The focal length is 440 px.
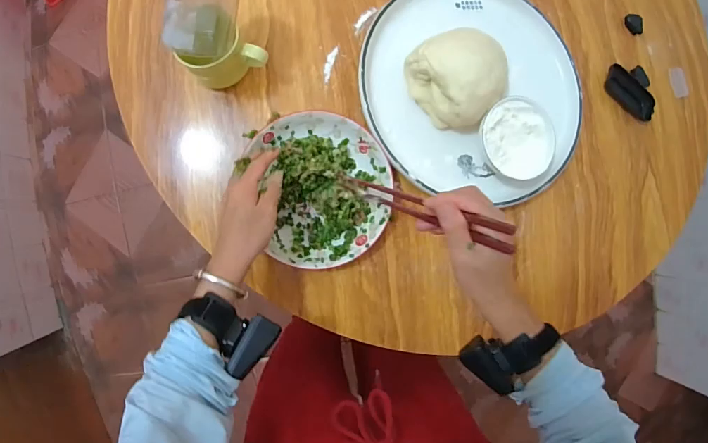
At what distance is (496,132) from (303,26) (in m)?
0.31

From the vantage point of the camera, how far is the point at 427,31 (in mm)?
585

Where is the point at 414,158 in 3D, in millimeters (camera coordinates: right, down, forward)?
(81, -83, 572)

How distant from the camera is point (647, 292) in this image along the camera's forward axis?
150.8cm

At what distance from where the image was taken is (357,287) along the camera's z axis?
0.59 meters

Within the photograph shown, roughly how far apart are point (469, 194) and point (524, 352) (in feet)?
0.53

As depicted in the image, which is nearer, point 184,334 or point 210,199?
point 184,334

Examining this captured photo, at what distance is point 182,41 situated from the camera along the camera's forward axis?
0.41 metres

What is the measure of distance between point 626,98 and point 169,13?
0.71 meters

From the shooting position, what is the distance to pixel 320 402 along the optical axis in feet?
1.58

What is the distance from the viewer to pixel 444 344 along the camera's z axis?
602 millimetres

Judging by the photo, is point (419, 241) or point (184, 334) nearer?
point (184, 334)

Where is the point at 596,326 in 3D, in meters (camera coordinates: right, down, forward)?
(0.996, 0.456, 1.549)

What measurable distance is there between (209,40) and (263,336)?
0.34 m

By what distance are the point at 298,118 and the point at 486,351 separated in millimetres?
364

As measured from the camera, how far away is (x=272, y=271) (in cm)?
58.3

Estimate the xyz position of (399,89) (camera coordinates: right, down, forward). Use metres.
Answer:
(0.064, -0.177, 0.570)

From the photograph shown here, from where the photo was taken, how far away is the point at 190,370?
0.35 meters

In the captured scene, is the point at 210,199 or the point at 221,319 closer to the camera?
the point at 221,319

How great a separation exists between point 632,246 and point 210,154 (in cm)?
69.7

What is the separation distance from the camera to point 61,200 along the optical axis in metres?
1.24
